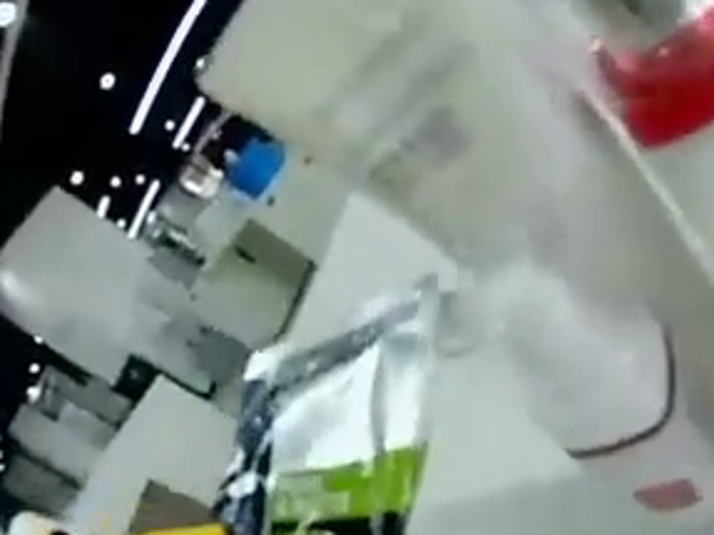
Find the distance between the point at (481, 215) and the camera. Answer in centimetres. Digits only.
10
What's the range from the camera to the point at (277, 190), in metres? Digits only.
2.80
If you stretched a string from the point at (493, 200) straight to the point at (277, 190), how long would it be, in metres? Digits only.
2.77
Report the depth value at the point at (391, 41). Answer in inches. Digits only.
3
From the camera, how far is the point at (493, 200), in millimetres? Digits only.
96
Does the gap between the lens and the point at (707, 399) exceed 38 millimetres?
Yes.
